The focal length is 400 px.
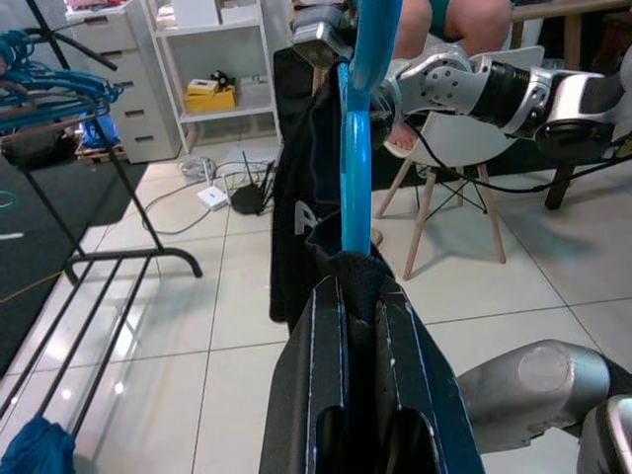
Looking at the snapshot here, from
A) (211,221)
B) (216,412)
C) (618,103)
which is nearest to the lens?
(618,103)

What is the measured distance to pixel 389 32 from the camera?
90 mm

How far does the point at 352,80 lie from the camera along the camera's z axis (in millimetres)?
109

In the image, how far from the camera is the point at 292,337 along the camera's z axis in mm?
83

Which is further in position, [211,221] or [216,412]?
[211,221]

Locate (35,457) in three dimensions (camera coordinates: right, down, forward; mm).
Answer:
(-621, 488, 868)

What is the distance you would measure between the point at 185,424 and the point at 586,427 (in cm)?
93.4

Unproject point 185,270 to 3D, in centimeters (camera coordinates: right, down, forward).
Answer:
(-48.2, 12.7, 143.1)

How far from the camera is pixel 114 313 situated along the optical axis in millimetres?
1302

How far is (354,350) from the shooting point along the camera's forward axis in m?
0.08

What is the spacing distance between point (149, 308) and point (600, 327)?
1361 millimetres

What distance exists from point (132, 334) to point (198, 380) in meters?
0.30

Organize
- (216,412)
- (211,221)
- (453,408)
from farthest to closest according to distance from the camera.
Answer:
(211,221), (216,412), (453,408)

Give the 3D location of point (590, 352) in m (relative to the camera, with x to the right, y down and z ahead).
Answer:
(0.260, 0.113, 0.381)

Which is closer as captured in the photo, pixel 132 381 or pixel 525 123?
pixel 525 123

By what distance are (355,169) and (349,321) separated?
0.157 feet

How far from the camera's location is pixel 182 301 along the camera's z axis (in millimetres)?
1318

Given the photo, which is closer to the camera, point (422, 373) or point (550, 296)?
point (422, 373)

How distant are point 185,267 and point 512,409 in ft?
4.11

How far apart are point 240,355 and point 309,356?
1.15 metres

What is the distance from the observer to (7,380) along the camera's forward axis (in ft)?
3.75

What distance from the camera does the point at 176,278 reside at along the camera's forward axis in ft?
4.59

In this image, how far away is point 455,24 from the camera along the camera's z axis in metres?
0.96
